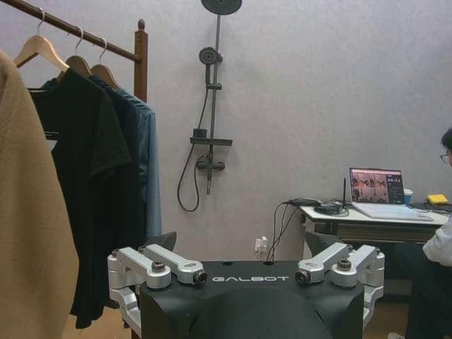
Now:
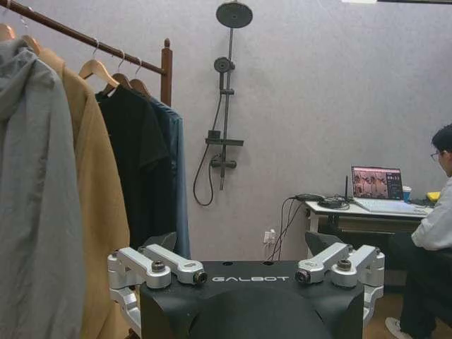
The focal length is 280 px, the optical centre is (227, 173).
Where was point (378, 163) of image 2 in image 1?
[377, 164]
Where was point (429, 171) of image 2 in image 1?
[430, 173]
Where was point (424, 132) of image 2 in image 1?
[424, 131]
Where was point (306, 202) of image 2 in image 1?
[301, 207]
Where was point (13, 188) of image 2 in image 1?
out of view
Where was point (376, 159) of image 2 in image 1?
[374, 160]
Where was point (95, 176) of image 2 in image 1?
[21, 188]
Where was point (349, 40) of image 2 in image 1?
[346, 31]
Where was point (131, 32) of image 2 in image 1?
[106, 19]
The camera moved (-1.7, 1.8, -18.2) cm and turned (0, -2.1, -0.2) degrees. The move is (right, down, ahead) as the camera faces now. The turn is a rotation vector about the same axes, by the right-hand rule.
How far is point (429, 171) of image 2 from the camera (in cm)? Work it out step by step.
Match in image 1: (430, 173)
Lens distortion: small
Corrected for the turn = (430, 173) rotated by (0, 2.1, 0.2) degrees = (446, 174)
Parallax in x = 446 - 429 = 17 px
Pixels from centre = 446 - 227 = 219 px
Depth = (focal length * move right - pixels from centre * move ahead) / parallax = (280 * (-1.7) - 219 * (-18.2)) / 17 = (-476 - (-3985.8)) / 17 = 3509.8 / 17 = 206.5 cm
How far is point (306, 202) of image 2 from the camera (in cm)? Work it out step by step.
Match in image 1: (301, 207)
Lens distortion: small
Corrected for the turn = (301, 207) rotated by (0, 2.1, 0.2) degrees = (312, 208)
Parallax in x = 312 - 306 = 6 px, too small to triangulate
Depth by eye ~ 183.8 cm
